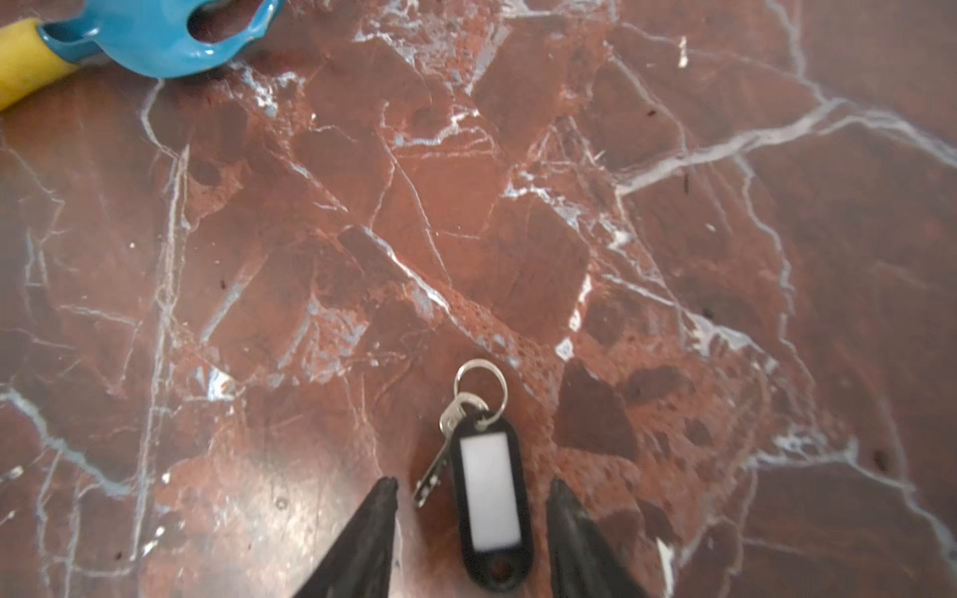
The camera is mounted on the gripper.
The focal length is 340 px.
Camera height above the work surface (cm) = 11.4
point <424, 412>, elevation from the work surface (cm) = 0.0
